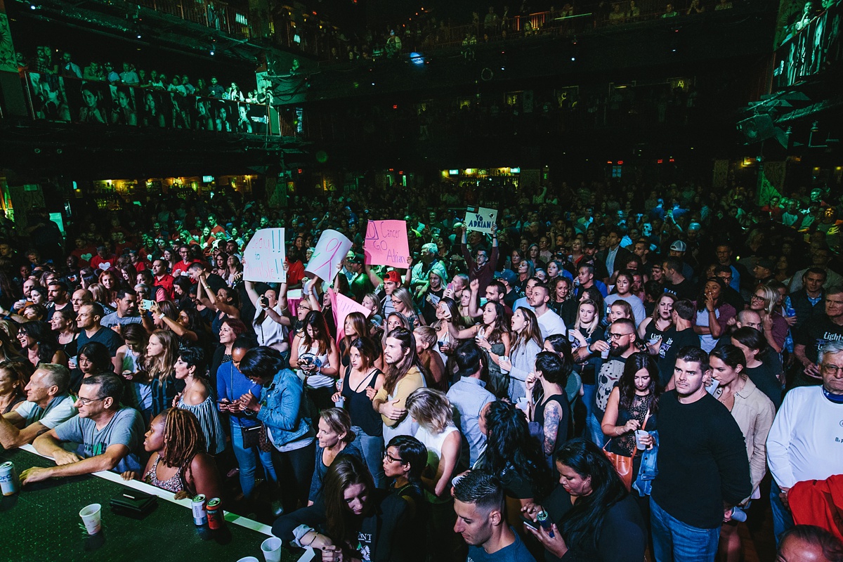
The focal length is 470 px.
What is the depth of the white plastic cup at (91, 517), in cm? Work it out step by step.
Edge pixels: (90, 504), (90, 535)
Actual size: about 15.7 cm
Apparent size = 535 - 504 = 31 px
Distance = focal length * actual size / apparent size = 470 * 15.7 / 31 = 238.0 cm
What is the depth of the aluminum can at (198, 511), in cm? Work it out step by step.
Edge pixels: (198, 494), (200, 525)
Actual size: about 16.1 cm
Apparent size = sqrt((200 - 198)^2 + (525 - 494)^2) = 31 px
Distance = focal length * actual size / apparent size = 470 * 16.1 / 31 = 244.1 cm
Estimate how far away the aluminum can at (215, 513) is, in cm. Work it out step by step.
Edge pixels: (212, 498), (217, 529)
Actual size: about 16.4 cm
Apparent size = sqrt((217 - 212)^2 + (529 - 498)^2) = 31 px
Distance = focal length * actual size / apparent size = 470 * 16.4 / 31 = 248.6 cm
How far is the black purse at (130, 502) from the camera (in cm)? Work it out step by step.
Edge pixels: (111, 498), (154, 508)
Actual size: about 23.9 cm
Apparent size = sqrt((154 - 111)^2 + (508 - 498)^2) = 44 px
Distance = focal length * actual size / apparent size = 470 * 23.9 / 44 = 255.3 cm
